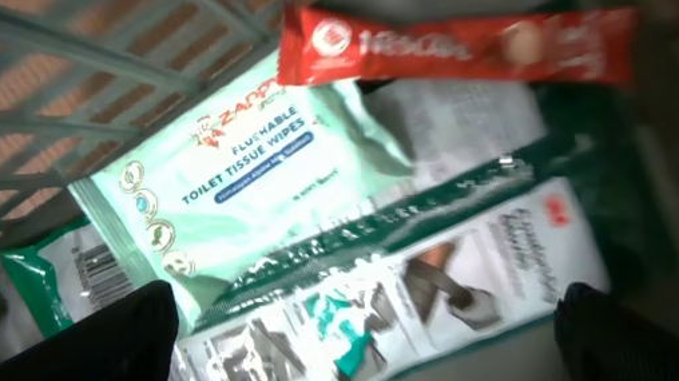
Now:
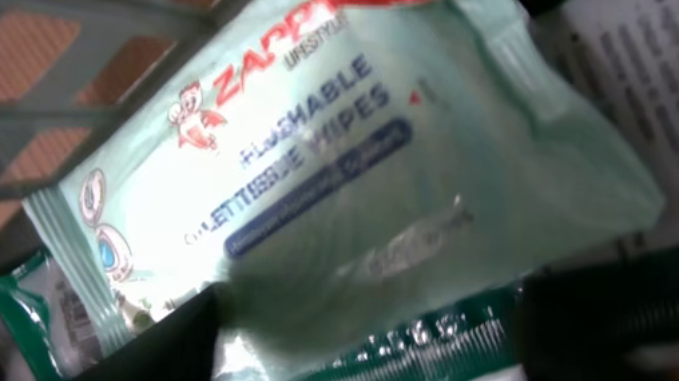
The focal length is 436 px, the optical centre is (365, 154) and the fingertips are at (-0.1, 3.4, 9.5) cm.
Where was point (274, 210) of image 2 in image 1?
[247, 175]
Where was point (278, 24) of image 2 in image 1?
[254, 91]
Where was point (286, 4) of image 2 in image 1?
[257, 82]
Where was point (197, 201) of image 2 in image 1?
[202, 173]
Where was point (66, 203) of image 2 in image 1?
[96, 187]
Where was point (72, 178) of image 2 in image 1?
[109, 169]
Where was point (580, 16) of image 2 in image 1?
[384, 95]
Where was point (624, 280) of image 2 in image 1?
[407, 205]
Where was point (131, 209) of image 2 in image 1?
[161, 180]
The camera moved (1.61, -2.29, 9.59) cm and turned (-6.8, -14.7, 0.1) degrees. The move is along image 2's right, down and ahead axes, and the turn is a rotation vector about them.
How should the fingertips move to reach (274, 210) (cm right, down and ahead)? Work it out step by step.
Same point in image 1: (247, 175)
Lens distortion: small
With the camera's turn undone = (247, 175) rotated by (6.8, 14.7, -0.1) degrees = (362, 123)
Parallax in x = 362 - 274 = 88 px
Pixels from centre = 362 - 365 = -3 px
Depth = (focal length * move right - pixels from centre * move ahead) / parallax = (436 * 1.61 - (-3) * 9.59) / 88 = (701.96 - (-28.77)) / 88 = 730.73 / 88 = 8.3 cm
Right of the camera = (x - centre x) * depth / focal length = (274 - 365) * 8.3 / 436 = -1.7 cm
Down from the camera = (y - centre y) * depth / focal length = (210 - 154) * 8.3 / 436 = 1.1 cm
Offset = (right, down, depth) - fingertips = (-1.7, 1.1, 8.3) - (-0.1, 3.4, 9.5) = (-1.6, -2.3, -1.2) cm
Between the fingers? no
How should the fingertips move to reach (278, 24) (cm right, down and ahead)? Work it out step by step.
Same point in image 1: (254, 91)
Lens distortion: small
With the camera's turn undone = (254, 91) rotated by (6.8, 14.7, -0.1) degrees = (367, 40)
Parallax in x = 367 - 278 = 89 px
Pixels from centre = 367 - 365 = 2 px
Depth = (focal length * move right - pixels from centre * move ahead) / parallax = (436 * 1.61 - 2 * 9.59) / 89 = (701.96 - 19.18) / 89 = 682.78 / 89 = 7.7 cm
Right of the camera = (x - centre x) * depth / focal length = (278 - 365) * 7.7 / 436 = -1.5 cm
Down from the camera = (y - centre y) * depth / focal length = (24 - 154) * 7.7 / 436 = -2.3 cm
Offset = (right, down, depth) - fingertips = (-1.5, -2.3, 7.7) - (-0.1, 3.4, 9.5) = (-1.4, -5.7, -1.8) cm
Between the fingers? no
